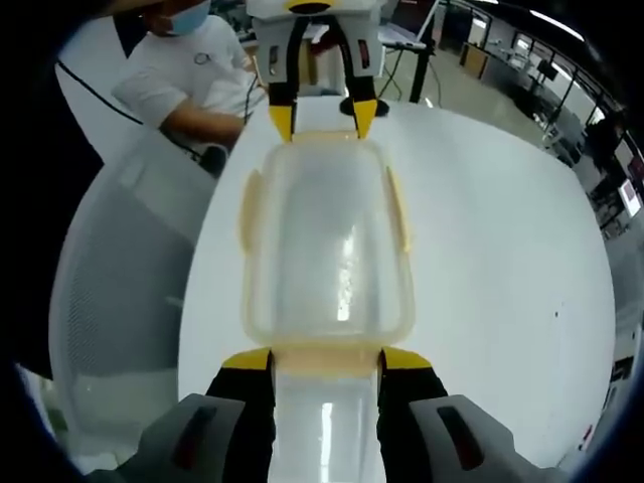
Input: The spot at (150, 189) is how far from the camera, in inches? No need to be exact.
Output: 8 in
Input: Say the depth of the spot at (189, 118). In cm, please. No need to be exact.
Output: 43 cm
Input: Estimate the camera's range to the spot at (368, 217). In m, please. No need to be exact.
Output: 0.20 m
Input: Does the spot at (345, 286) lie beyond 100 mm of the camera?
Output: yes
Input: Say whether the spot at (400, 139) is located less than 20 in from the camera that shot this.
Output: yes
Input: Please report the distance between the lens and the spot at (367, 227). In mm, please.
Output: 199 mm
